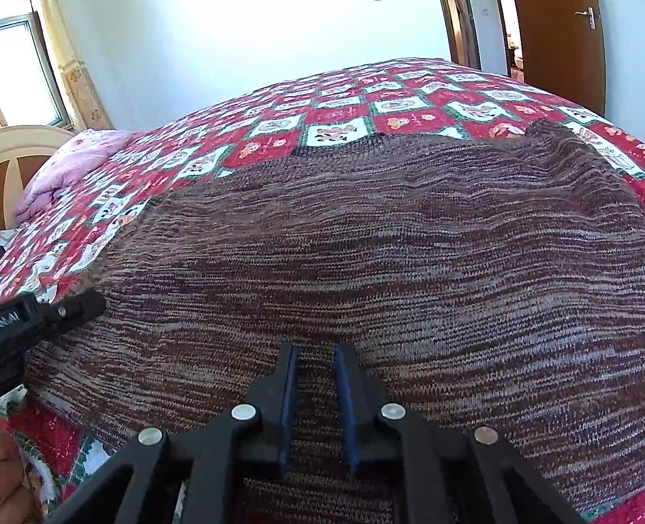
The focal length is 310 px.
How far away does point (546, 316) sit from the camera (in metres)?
0.097

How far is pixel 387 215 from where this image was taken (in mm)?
169

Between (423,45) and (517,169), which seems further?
(423,45)

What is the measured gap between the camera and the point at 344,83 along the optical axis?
0.702m

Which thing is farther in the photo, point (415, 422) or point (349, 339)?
point (349, 339)

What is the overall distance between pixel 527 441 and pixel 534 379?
0.024m

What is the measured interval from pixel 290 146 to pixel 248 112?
0.421 metres

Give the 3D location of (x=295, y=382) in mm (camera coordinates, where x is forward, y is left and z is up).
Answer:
(93, 8, -39)

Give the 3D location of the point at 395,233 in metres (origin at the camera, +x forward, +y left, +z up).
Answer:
(0.155, -0.038, 0.015)

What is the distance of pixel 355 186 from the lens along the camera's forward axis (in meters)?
0.206

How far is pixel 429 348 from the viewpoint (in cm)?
10.8

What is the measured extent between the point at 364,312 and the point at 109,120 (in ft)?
7.473

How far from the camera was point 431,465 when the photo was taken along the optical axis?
0.175 ft

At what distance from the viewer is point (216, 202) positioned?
24.9cm

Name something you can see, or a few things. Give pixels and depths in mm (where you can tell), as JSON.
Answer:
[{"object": "pink pillow", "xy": [71, 164], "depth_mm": 911}, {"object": "brown door", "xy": [556, 14]}, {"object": "window", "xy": [11, 59]}, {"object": "brown knitted sweater", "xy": [386, 254], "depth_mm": 146}]

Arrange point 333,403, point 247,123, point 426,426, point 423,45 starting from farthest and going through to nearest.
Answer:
1. point 423,45
2. point 247,123
3. point 333,403
4. point 426,426

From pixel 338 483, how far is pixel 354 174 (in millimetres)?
194

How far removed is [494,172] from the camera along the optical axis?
0.175m
